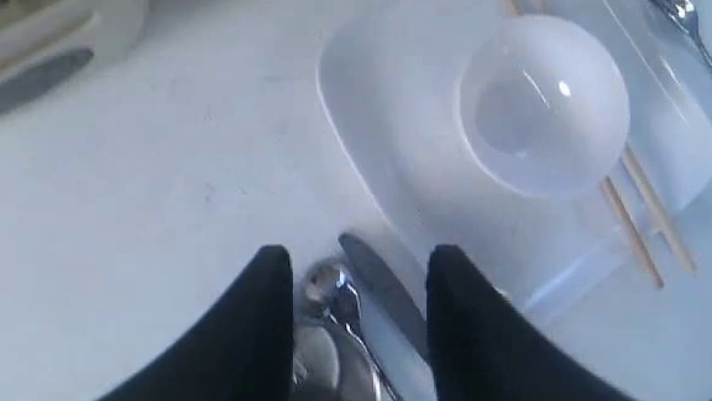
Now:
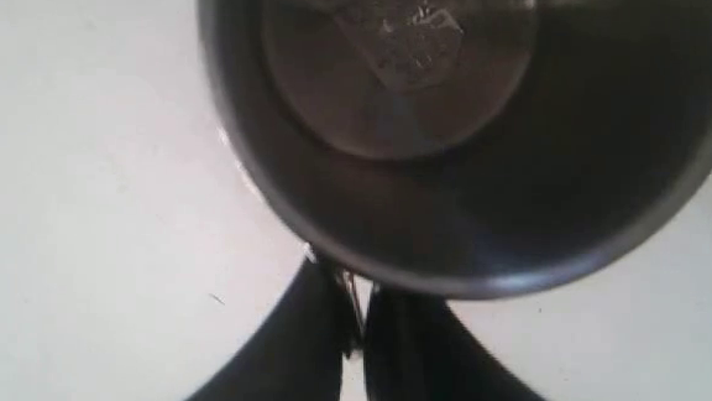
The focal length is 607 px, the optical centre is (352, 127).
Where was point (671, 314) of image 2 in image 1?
out of view
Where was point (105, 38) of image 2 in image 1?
[118, 311]
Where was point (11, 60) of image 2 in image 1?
[61, 315]
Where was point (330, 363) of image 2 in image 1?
on the gripper
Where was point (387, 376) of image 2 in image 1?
on the gripper
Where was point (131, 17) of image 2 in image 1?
[136, 301]
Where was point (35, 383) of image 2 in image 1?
out of view
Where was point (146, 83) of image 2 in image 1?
[135, 339]
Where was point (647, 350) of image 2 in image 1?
out of view
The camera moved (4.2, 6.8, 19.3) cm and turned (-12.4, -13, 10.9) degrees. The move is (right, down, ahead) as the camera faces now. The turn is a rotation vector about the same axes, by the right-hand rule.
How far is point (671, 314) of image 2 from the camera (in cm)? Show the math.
In image 1: out of view, so can't triangulate
Estimated depth ≈ 18.6 cm
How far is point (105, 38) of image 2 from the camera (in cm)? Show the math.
In image 1: (118, 311)
Lens distortion: small
Without the rotation = (118, 311) rotated by (12.4, 13, -10.9) degrees = (295, 193)
Shift in x = 295 - 105 = 190 px
Pixels from centre = 295 - 352 = -57 px
Depth = (focal length * move right - pixels from centre * move ahead) / shift = (607 * 4.2 - (-57) * 19.3) / 190 = (2549.4 - (-1100.1)) / 190 = 3649.5 / 190 = 19.2 cm
